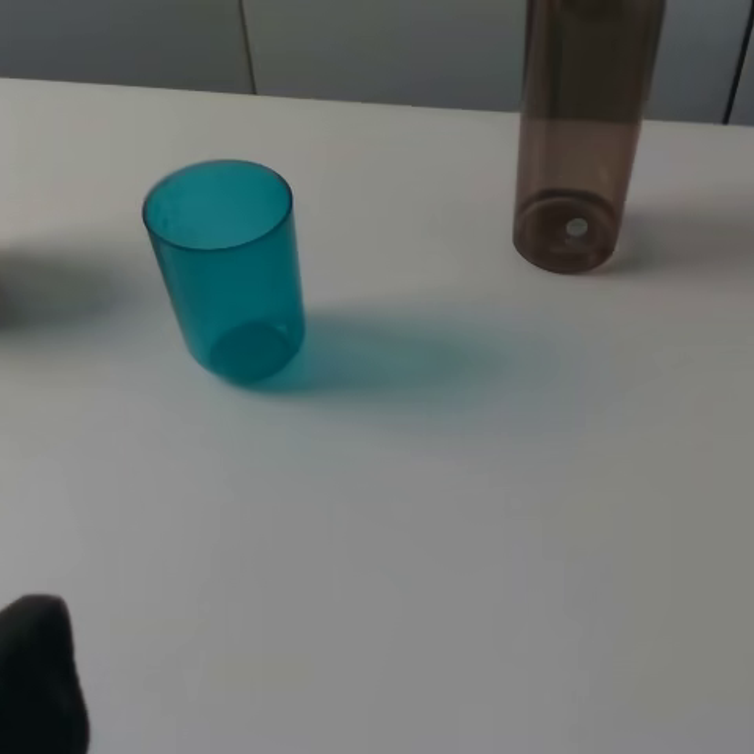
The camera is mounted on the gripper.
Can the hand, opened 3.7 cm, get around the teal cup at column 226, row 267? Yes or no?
no
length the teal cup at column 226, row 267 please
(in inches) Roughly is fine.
5 in
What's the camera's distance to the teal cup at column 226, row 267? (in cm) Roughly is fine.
45 cm
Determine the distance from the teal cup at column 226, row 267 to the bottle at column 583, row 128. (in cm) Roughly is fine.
20 cm
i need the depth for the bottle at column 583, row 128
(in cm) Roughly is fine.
50 cm
